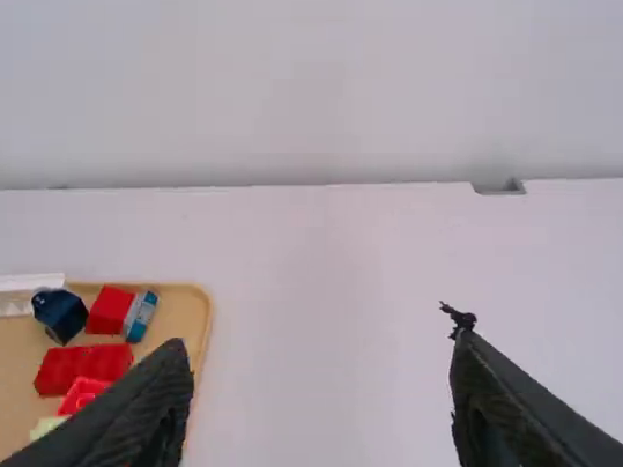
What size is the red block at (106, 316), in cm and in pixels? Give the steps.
Real span ~ 4.0 cm
Edges: (100, 333), (118, 288)
Span in the image = sqrt((118 - 100)**2 + (333 - 288)**2) = 48 px
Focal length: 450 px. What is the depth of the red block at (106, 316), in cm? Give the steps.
Depth = focal length * real span / span in the image = 450 * 4.0 / 48 = 37.5 cm
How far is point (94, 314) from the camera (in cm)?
38.0
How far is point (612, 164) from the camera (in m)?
0.618
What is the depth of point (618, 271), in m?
0.465
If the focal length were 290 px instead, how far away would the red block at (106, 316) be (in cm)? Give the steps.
Depth = focal length * real span / span in the image = 290 * 4.0 / 48 = 24.2 cm
